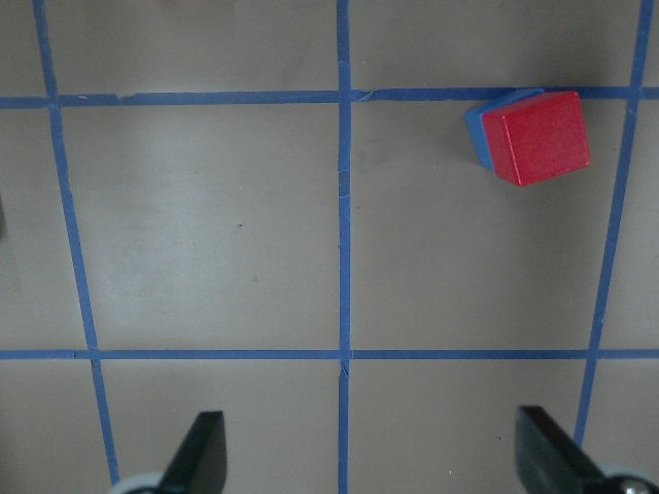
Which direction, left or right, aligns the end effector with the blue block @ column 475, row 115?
Right.

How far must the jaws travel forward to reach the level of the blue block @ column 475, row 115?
About 22.1 centimetres.

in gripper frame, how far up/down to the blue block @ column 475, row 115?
Up: 13.4 centimetres.

